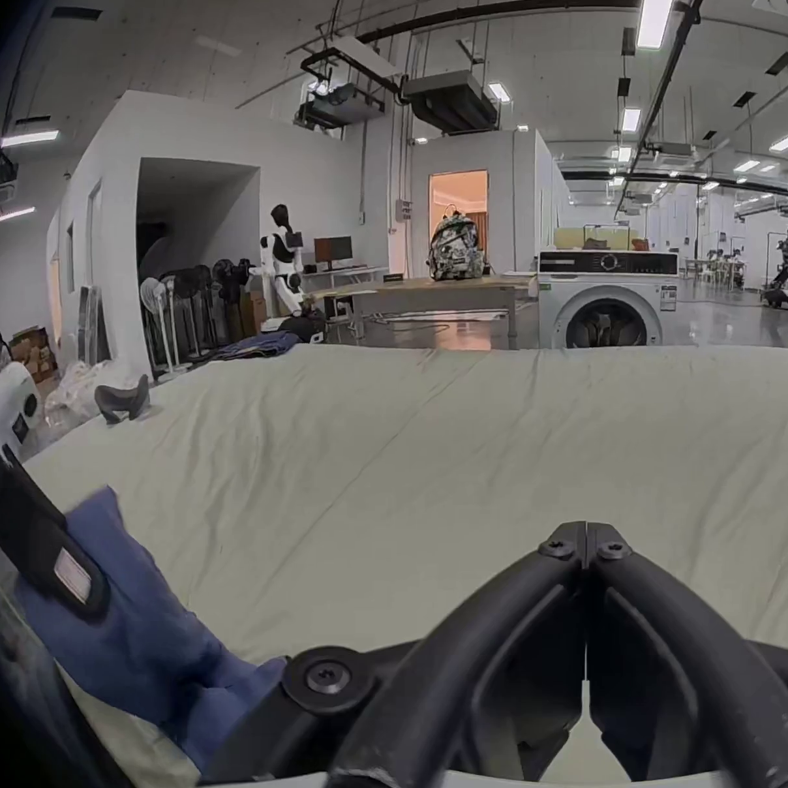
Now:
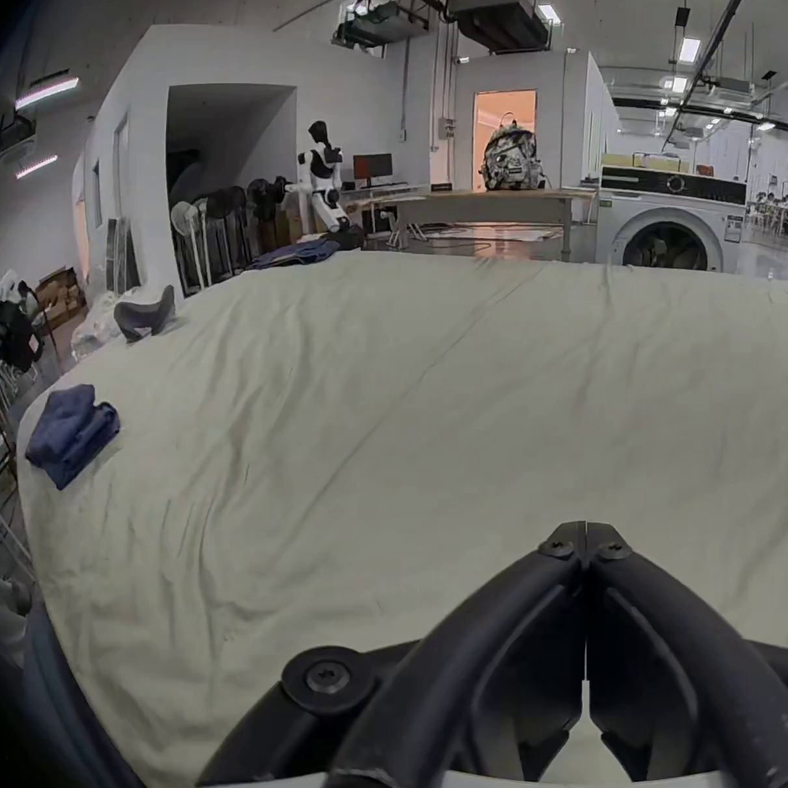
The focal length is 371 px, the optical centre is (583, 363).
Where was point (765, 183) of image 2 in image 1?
[714, 241]
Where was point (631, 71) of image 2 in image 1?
[578, 144]
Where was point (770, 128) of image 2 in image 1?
[715, 187]
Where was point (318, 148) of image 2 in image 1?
[280, 232]
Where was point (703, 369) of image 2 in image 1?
[606, 448]
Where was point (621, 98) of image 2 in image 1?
[571, 171]
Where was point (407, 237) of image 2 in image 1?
[366, 323]
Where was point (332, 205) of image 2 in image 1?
[294, 289]
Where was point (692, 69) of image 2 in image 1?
[635, 137]
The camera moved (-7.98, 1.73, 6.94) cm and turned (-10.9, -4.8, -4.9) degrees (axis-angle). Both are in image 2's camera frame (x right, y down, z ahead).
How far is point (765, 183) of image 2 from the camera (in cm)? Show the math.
Match in image 1: (714, 241)
Lens distortion: too large to triangulate
Estimated depth ≈ 623.8 cm
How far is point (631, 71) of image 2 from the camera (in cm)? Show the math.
Match in image 1: (578, 144)
Lens distortion: too large to triangulate
Estimated depth ≈ 618.2 cm
